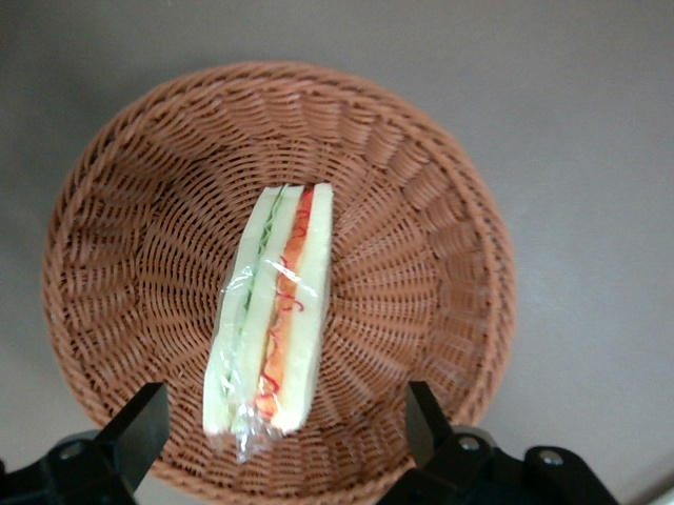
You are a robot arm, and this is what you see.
What's the depth of the basket at (138, 178) in this frame?
[A] 259 mm
[B] 526 mm
A

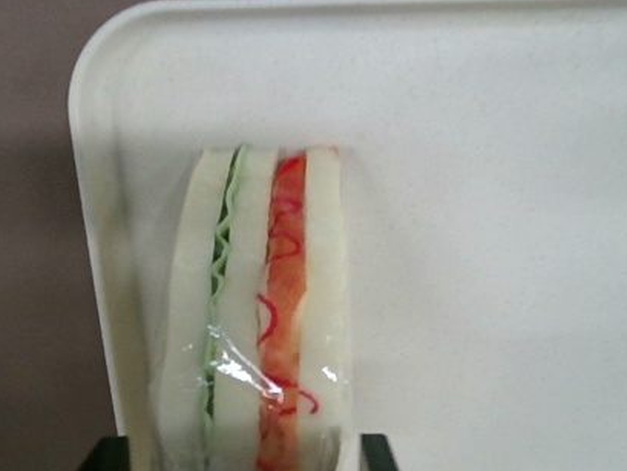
What's the depth of the tray at (560, 272) in this frame?
[A] 221 mm
[B] 84 mm
[C] 136 mm
A

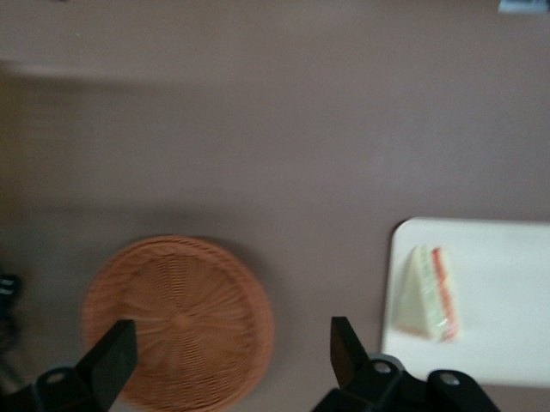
What's the depth of the sandwich at (427, 294) in this frame?
[A] 958 mm
[B] 1701 mm
[C] 304 mm
[D] 539 mm
D

